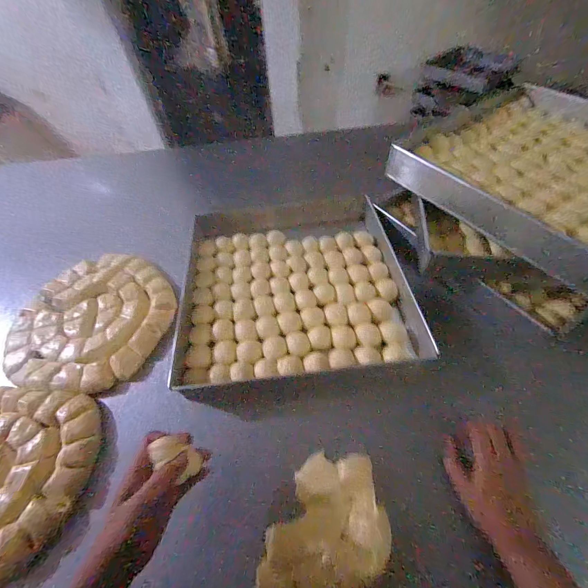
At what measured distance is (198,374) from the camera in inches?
17.84

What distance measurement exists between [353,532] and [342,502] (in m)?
0.030

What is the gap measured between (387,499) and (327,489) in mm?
79

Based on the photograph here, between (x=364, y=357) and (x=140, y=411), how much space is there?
0.379 metres

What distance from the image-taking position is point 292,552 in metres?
0.329

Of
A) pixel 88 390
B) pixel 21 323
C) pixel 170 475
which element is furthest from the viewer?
pixel 21 323

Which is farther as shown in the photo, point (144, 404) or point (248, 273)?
point (248, 273)

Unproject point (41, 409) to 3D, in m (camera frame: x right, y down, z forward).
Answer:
(-0.397, 0.181, 0.435)

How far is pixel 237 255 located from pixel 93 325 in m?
0.310

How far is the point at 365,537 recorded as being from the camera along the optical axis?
1.088 feet

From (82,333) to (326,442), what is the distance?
483mm

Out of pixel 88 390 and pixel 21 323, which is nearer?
pixel 88 390

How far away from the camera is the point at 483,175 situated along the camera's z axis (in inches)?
20.35

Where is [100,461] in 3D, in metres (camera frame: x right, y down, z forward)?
(-0.299, 0.258, 0.427)

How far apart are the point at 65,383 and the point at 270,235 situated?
0.470 meters

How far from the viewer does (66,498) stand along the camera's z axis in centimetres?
38.8

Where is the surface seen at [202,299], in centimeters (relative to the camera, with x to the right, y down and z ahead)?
(-17.9, 1.1, 53.9)

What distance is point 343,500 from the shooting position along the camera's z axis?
1.166 feet

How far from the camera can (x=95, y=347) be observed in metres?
0.506

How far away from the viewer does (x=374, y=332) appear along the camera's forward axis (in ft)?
1.594

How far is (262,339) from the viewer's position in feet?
1.623

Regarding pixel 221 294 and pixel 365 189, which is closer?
pixel 221 294

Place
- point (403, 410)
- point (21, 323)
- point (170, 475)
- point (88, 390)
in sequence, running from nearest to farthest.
point (170, 475), point (403, 410), point (88, 390), point (21, 323)
